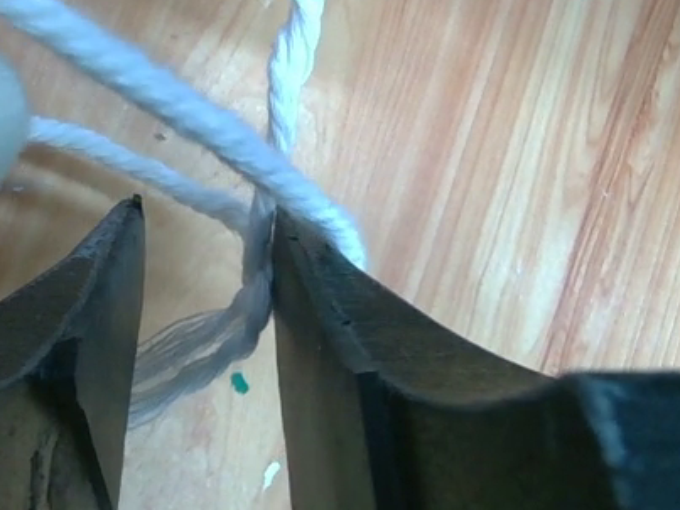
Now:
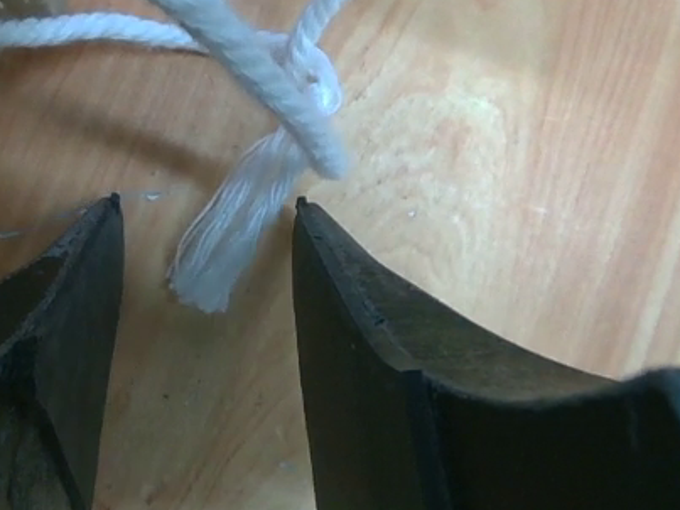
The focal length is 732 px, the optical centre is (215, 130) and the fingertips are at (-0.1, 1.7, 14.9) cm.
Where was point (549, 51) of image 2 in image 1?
[351, 67]
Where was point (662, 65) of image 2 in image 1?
[432, 81]
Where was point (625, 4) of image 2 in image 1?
[408, 30]
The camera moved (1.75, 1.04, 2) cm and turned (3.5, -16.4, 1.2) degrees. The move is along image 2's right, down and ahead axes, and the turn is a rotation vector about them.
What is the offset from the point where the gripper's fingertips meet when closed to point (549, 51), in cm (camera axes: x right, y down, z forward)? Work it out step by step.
In image 1: (351, 67)
Lens distortion: small
With the camera's turn undone = (351, 67) rotated by (-3.5, 16.4, -1.2) degrees = (585, 103)
Disparity in y = 103 − 51 = 52 px
Pixels from centre = 103 − 130 = -27 px
Depth = (focal length × move down − pixels from centre × move ahead) ÷ disparity = (732 × 1.04 − (-27) × 2) ÷ 52 = (761.28 − (-54)) ÷ 52 = 815.28 ÷ 52 = 15.7 cm
Right of the camera = (x − centre x) × depth ÷ focal length = (549 − 215) × 15.7 ÷ 732 = 7.2 cm
Down from the camera = (y − centre y) × depth ÷ focal length = (51 − 130) × 15.7 ÷ 732 = -1.7 cm
Offset = (right, down, depth) − fingertips = (7.2, -1.7, 15.7) − (-0.1, 1.7, 14.9) = (7.3, -3.4, 0.8) cm
Between the fingers? no
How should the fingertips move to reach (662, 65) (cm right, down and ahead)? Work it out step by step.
In image 1: (432, 81)
Lens distortion: small
With the camera's turn undone = (432, 81) rotated by (-3.5, 16.4, -1.2) degrees = (687, 115)
Disparity in y = 115 − 65 = 50 px
Pixels from centre = 115 − 130 = -15 px
Depth = (focal length × move down − pixels from centre × move ahead) ÷ disparity = (732 × 1.04 − (-15) × 2) ÷ 50 = (761.28 − (-30)) ÷ 50 = 791.28 ÷ 50 = 15.8 cm
Right of the camera = (x − centre x) × depth ÷ focal length = (662 − 215) × 15.8 ÷ 732 = 9.6 cm
Down from the camera = (y − centre y) × depth ÷ focal length = (65 − 130) × 15.8 ÷ 732 = -1.4 cm
Offset = (right, down, depth) − fingertips = (9.6, -1.4, 15.8) − (-0.1, 1.7, 14.9) = (9.7, -3.1, 0.9) cm
Between the fingers? no
